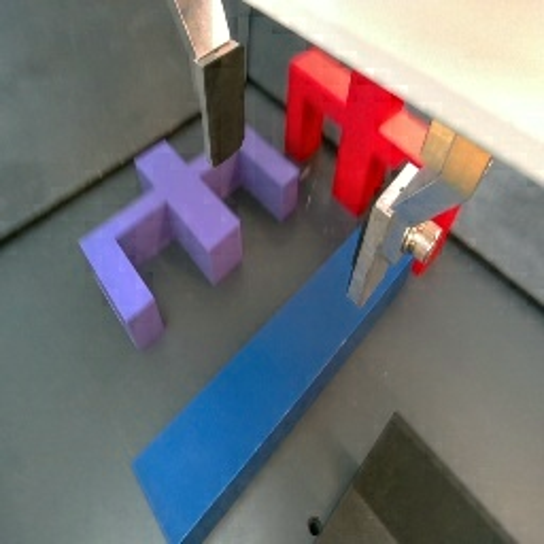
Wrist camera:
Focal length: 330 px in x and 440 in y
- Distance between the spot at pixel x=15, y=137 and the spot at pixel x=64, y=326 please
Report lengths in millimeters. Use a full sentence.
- The spot at pixel x=64, y=326 lies at a distance from the spot at pixel x=15, y=137 of about 127 mm.
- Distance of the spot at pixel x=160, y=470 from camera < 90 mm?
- No
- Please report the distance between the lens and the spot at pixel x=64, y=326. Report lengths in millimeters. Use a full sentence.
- The camera is separated from the spot at pixel x=64, y=326 by 234 mm.
